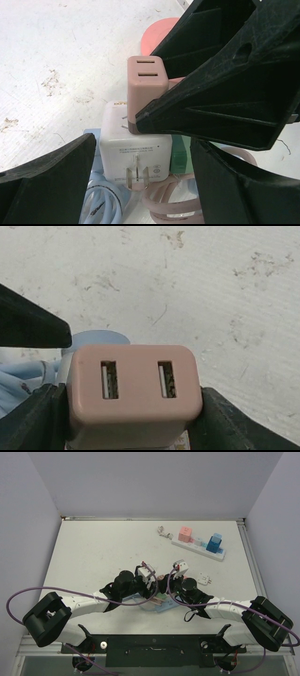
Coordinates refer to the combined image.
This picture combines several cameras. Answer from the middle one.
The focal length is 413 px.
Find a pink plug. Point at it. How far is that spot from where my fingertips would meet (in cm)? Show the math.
Where the fingertips would meet: pixel (127, 394), depth ≈ 14.9 cm
Pink plug: pixel (134, 397), depth ≈ 12.2 cm
Forward = object depth - fingertip depth = 12.2 - 14.9 = -2.7 cm
Right of the fingertips ≈ 0.2 cm
Down from the fingertips ≈ -0.2 cm
Straight-line distance = sqrt(forward^2 + right^2 + down^2) = sqrt((-2.7)^2 + 0.2^2 + (-0.2)^2) = 2.7 cm
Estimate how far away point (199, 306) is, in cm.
27.0
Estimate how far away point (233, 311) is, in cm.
26.0
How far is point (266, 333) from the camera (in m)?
0.247
